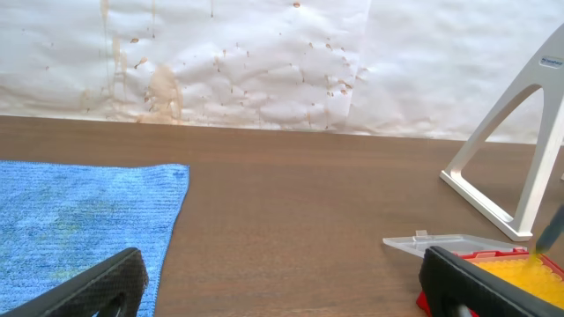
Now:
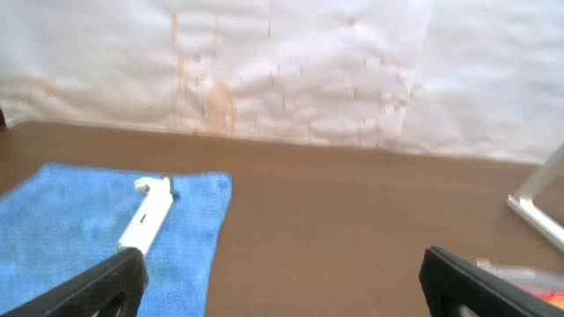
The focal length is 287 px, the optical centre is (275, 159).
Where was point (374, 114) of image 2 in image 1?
[323, 98]
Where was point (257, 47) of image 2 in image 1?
[201, 30]
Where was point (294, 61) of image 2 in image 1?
[240, 44]
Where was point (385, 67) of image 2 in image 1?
[331, 51]
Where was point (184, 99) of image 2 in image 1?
[123, 85]
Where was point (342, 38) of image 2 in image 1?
[288, 21]
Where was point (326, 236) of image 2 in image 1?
[277, 220]
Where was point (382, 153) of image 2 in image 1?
[331, 136]
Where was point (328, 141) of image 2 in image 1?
[279, 125]
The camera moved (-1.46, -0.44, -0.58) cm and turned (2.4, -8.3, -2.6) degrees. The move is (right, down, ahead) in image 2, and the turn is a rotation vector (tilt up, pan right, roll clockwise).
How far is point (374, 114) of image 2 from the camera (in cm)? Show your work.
Match in image 1: (323, 98)
Lens distortion: small
Without the rotation = (323, 98) rotated by (-2.4, 8.3, 2.6) degrees = (369, 112)
Shift in x = 369 - 374 = -5 px, too small to triangulate
Depth ~ 60.3 cm
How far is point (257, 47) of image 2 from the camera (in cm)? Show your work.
Match in image 1: (201, 30)
Lens distortion: small
Without the rotation = (201, 30) rotated by (-2.4, 8.3, 2.6) degrees = (250, 45)
Shift in x = 250 - 257 = -7 px, too small to triangulate
Depth ~ 55.3 cm
